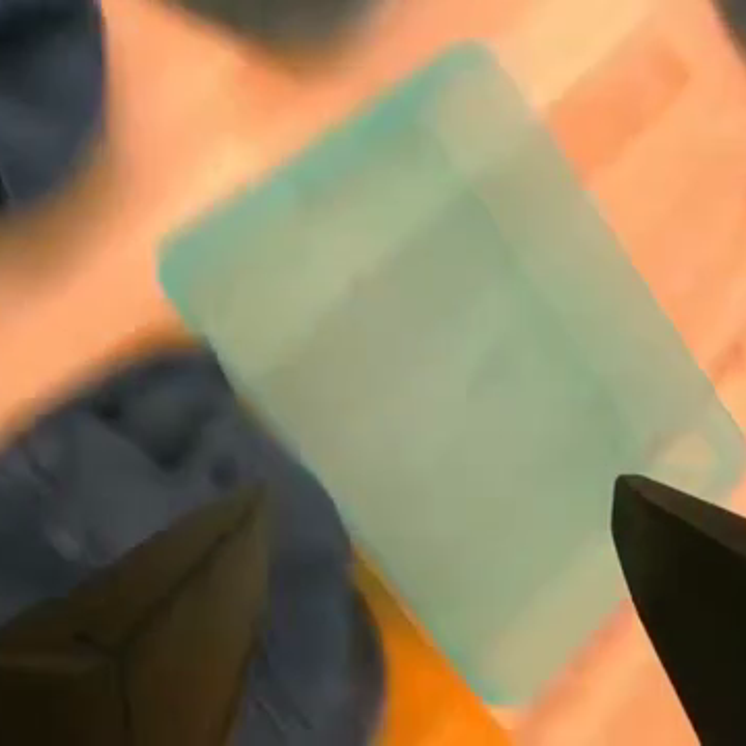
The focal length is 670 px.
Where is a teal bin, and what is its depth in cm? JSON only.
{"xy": [450, 353], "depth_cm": 36.7}
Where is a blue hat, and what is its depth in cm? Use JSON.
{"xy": [77, 519], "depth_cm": 23.4}
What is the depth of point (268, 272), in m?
0.340
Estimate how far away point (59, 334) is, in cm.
31.2
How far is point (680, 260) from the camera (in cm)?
41.3
